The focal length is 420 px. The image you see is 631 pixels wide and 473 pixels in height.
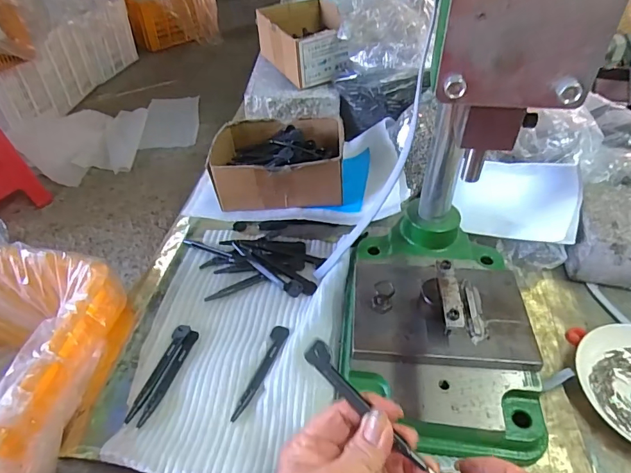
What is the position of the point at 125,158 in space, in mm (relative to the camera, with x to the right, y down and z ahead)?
(-662, -271, 1478)

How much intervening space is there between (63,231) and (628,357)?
1345mm

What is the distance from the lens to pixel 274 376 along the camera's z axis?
14.75 inches

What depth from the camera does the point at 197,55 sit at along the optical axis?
82.69 inches

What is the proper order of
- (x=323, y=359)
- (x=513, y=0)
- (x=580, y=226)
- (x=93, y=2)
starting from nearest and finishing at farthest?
(x=513, y=0) → (x=323, y=359) → (x=580, y=226) → (x=93, y=2)

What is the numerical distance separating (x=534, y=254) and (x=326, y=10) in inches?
19.70

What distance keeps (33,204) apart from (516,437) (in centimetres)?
141.2

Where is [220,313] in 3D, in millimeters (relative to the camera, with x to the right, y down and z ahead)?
(-97, 79, 436)

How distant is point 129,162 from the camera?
1462mm

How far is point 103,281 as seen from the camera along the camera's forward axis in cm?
42.4

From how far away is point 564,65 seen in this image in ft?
0.683

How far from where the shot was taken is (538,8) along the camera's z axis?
193mm

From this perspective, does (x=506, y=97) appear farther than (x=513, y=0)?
Yes

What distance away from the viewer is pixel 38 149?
1.405m

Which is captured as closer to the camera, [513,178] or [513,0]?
[513,0]

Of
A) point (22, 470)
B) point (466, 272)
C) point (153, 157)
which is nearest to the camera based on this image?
point (22, 470)

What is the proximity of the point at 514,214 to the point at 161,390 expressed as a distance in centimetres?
40.4

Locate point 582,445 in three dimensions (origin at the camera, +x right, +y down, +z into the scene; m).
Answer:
(0.211, 0.166, 0.336)

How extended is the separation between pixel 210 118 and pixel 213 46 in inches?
28.36

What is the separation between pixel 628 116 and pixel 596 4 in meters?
0.416

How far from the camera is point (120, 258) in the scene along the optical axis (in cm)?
119.5

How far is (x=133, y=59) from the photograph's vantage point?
2.010 meters

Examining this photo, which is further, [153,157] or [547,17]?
[153,157]
